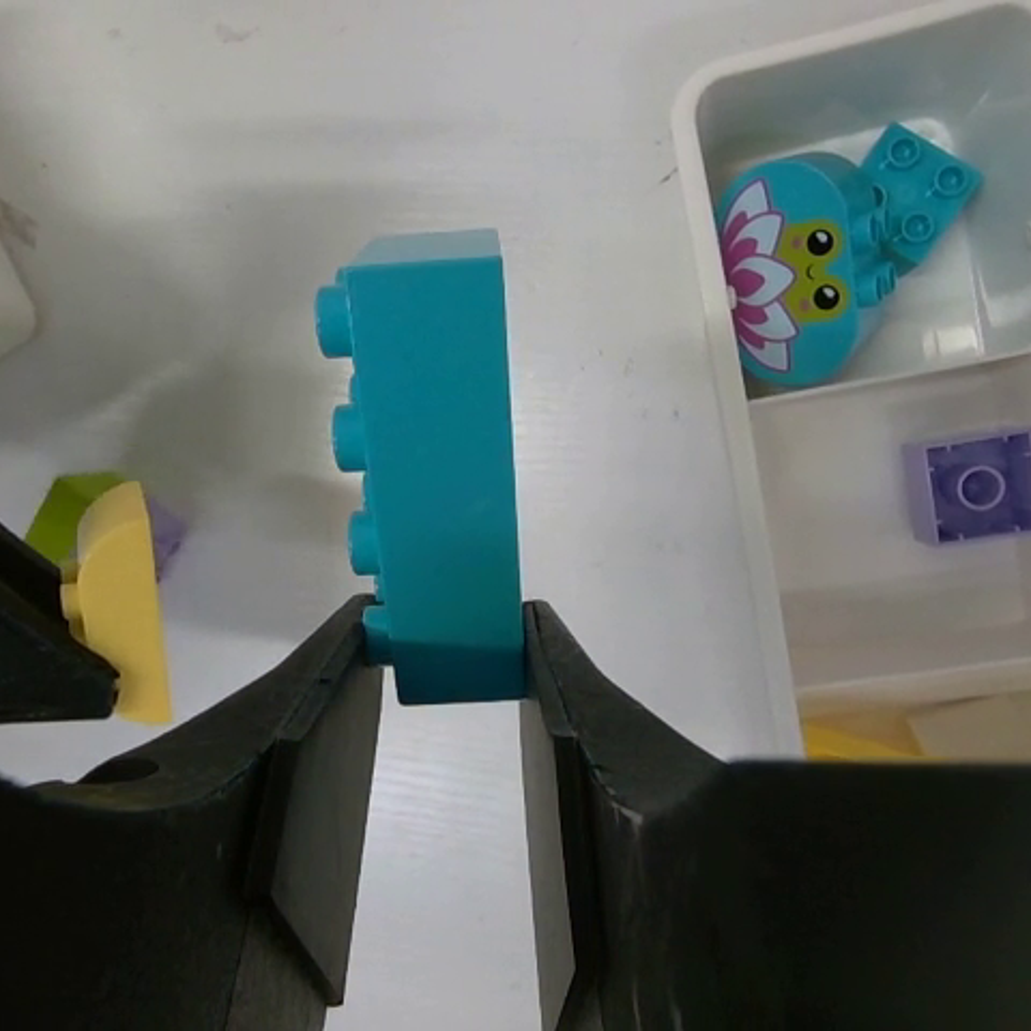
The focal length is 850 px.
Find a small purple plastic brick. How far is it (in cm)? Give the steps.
Pixel: (971, 484)
Edge pixels: (968, 437), (981, 537)
Size in pixels = sqrt((981 - 968)^2 + (537 - 437)^2) = 101 px
Actual size: about 3.0 cm
Depth = focal length * actual size / size in pixels = 850 * 3.0 / 101 = 25.2 cm
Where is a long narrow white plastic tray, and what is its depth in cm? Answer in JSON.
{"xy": [1002, 649], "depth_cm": 25.1}
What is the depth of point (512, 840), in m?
0.316
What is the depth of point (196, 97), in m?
0.312
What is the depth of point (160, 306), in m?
0.322
